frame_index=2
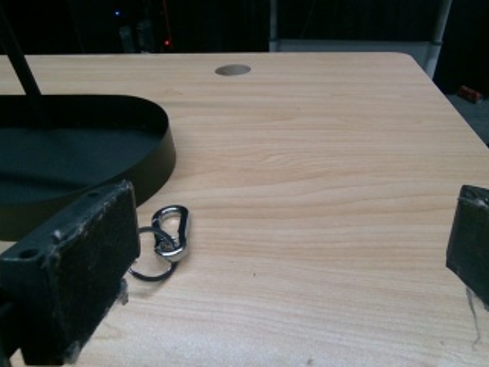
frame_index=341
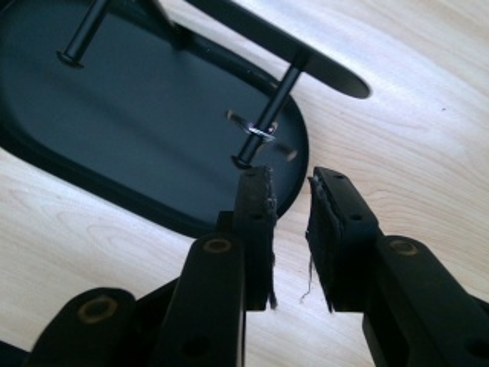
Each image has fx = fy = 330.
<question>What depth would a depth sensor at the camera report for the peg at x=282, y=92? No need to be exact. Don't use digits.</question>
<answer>eleven centimetres</answer>
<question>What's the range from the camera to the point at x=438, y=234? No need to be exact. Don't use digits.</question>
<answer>thirty-one centimetres</answer>
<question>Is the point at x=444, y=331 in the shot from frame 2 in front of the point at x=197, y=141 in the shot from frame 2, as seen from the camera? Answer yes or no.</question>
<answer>yes</answer>
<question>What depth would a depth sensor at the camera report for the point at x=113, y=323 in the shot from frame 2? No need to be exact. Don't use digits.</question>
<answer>sixteen centimetres</answer>
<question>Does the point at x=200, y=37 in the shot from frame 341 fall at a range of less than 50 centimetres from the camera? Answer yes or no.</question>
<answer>yes</answer>
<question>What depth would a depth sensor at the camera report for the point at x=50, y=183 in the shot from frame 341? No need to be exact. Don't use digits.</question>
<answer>thirty-one centimetres</answer>
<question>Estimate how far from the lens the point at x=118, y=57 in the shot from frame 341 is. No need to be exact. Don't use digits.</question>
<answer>twenty-nine centimetres</answer>
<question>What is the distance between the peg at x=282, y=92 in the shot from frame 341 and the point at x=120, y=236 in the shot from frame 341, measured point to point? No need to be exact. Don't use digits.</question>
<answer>twenty-six centimetres</answer>
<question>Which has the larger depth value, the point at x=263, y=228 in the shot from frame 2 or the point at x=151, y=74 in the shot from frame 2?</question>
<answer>the point at x=151, y=74 in the shot from frame 2</answer>
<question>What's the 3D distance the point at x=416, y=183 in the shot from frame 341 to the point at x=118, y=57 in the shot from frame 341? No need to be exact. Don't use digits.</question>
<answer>twenty-nine centimetres</answer>
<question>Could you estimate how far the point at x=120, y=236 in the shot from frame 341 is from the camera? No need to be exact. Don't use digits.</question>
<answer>thirty-two centimetres</answer>
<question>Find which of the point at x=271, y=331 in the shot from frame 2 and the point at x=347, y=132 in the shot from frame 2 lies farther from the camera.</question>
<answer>the point at x=347, y=132 in the shot from frame 2</answer>
